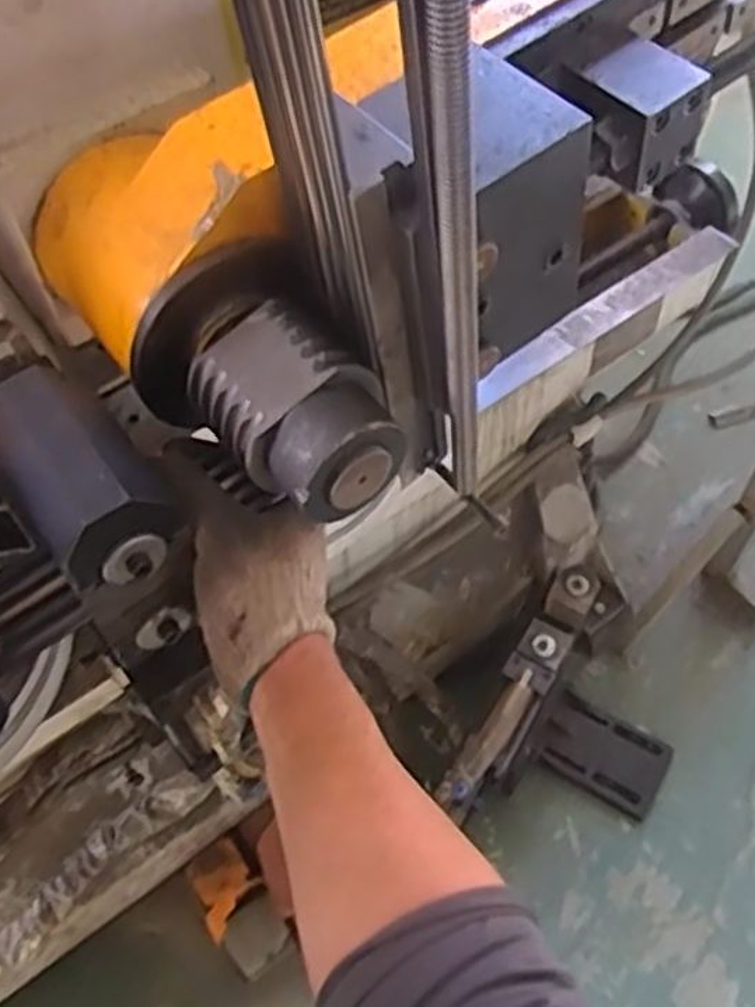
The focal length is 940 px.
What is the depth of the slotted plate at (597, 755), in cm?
151.1
